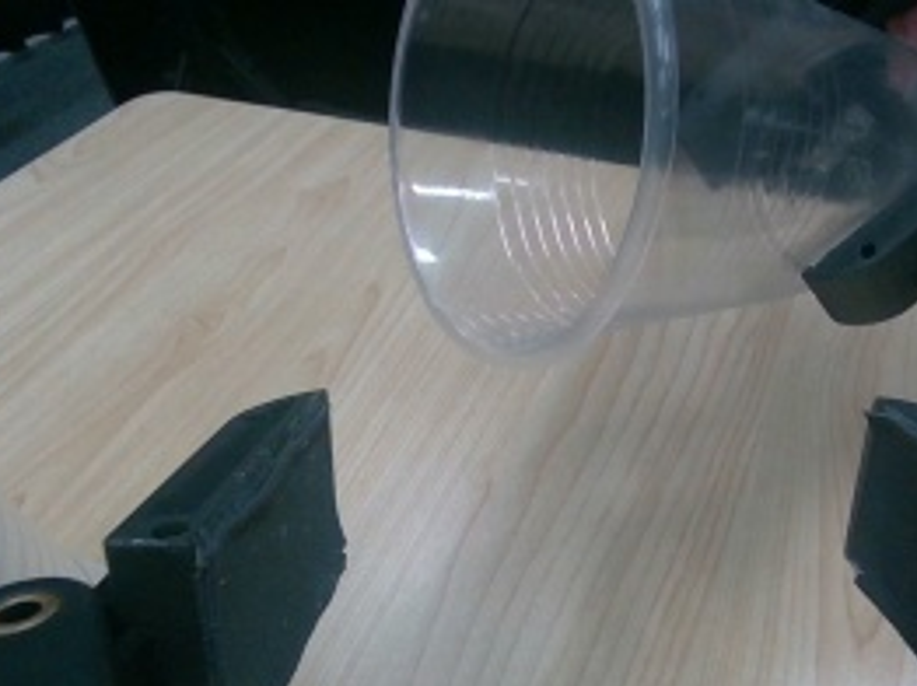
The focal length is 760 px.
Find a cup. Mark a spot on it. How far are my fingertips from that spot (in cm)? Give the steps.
Where the fingertips would meet: pixel (589, 471), depth ~ 11.4 cm
Cup: pixel (645, 218), depth ~ 9.4 cm
Forward = object depth - fingertip depth = 9.4 - 11.4 = -2.0 cm
Right of the fingertips ~ 0.5 cm
Down from the fingertips ~ -3.2 cm
Total distance = sqrt(forward**2 + right**2 + down**2) = sqrt((-2.0)**2 + 0.5**2 + (-3.2)**2) = 3.8 cm
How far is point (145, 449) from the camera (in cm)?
28.7
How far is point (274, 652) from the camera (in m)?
0.080
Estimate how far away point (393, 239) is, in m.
0.375
